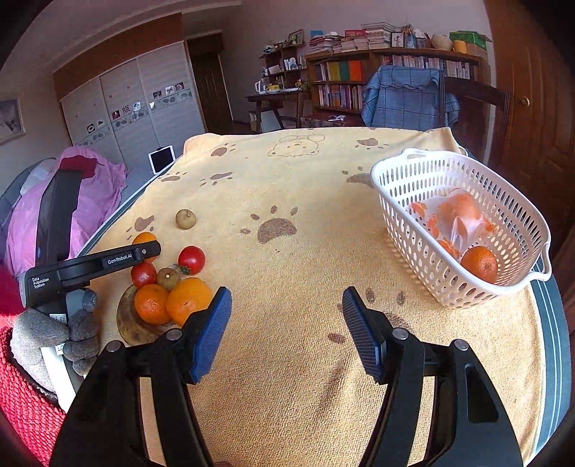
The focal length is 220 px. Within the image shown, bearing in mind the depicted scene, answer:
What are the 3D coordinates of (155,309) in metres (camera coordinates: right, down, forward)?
(-0.109, 0.063, 0.157)

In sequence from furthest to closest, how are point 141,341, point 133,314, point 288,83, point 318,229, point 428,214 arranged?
1. point 288,83
2. point 318,229
3. point 428,214
4. point 133,314
5. point 141,341

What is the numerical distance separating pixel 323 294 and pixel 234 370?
0.094m

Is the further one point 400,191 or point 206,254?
point 206,254

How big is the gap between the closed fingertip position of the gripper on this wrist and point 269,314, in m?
0.053

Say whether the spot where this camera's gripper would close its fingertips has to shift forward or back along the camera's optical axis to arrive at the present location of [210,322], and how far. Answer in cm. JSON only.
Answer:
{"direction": "back", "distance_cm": 4.4}

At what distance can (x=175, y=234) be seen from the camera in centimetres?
27.3

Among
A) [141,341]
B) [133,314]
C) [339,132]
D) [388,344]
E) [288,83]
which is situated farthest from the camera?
[288,83]

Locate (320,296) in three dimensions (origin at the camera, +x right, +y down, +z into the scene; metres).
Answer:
(0.029, 0.050, 0.177)

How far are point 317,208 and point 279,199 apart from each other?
0.053 m

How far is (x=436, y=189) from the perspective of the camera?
20.8 cm

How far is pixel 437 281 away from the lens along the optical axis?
0.401ft

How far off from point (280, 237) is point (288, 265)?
4.0cm

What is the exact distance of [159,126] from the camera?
2.859 metres

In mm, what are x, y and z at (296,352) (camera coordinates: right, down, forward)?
(8, 85, 144)

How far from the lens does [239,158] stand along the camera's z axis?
419 mm

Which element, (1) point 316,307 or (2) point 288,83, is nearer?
(1) point 316,307

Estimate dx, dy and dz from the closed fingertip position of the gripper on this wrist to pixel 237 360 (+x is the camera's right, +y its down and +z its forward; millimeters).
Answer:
(-36, 57, 15)

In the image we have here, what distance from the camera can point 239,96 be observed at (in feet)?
13.091

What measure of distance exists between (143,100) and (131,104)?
206 millimetres

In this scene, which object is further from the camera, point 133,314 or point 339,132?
point 339,132

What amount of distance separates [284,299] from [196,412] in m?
0.119

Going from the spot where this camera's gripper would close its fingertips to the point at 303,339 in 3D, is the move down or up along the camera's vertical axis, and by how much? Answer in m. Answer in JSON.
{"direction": "down", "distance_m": 0.041}

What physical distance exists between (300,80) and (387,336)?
2793 millimetres

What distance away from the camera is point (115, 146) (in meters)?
2.603

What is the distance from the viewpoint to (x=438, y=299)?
0.135 meters

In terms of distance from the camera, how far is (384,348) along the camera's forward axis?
68 mm
